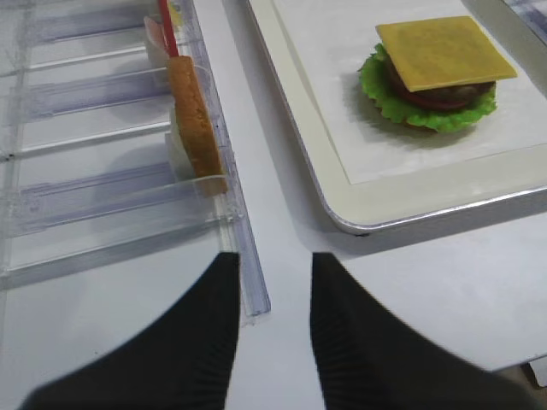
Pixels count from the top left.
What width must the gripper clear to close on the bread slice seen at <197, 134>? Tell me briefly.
Probably around 1.9 cm.
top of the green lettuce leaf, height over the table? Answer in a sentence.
Its top is 2.4 cm up.
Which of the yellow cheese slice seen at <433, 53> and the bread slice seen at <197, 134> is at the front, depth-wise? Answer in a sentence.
The bread slice is nearer the lens.
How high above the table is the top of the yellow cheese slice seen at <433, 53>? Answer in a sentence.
It reaches 5.0 cm.
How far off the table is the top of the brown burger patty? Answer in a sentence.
It reaches 4.3 cm.
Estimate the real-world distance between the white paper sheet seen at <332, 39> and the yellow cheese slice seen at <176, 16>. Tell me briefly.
Around 17.1 cm, point to point.
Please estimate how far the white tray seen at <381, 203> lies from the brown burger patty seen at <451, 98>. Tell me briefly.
Estimated: 10.2 cm.
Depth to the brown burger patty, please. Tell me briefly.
About 33.5 cm from the camera.
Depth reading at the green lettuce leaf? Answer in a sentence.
It's roughly 36.7 cm from the lens.
